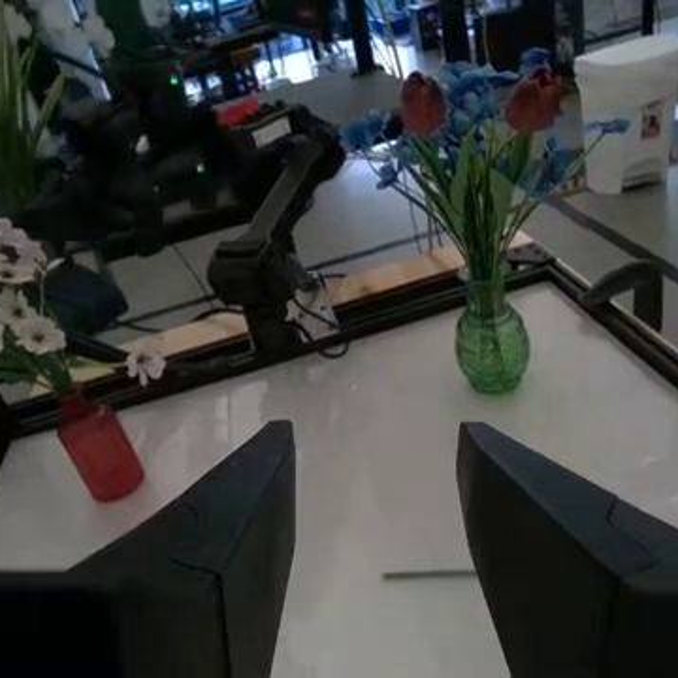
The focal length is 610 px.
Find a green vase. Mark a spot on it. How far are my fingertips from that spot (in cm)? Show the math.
Where the fingertips would meet: pixel (382, 442), depth ≈ 10.9 cm
Green vase: pixel (492, 332), depth ≈ 60.6 cm
Ahead = object depth − fingertip depth = 60.6 − 10.9 = 49.7 cm
Right of the fingertips ≈ 15.8 cm
Down from the fingertips ≈ -2.5 cm
Straight-line distance = √(ahead² + right² + down²) = √(49.7² + 15.8² + (-2.5)²) = 52.2 cm
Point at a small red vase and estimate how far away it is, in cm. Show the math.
Pixel: (95, 435)
Edge pixels: (70, 458), (123, 429)
Size in the image = √((123 − 70)² + (458 − 429)²) = 60 px
Real size ≈ 5.8 cm
Depth = focal length × real size ÷ size in the image = 610 × 5.8 ÷ 60 = 59.0 cm
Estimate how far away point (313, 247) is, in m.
3.11
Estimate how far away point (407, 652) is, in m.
0.43
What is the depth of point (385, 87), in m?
1.40
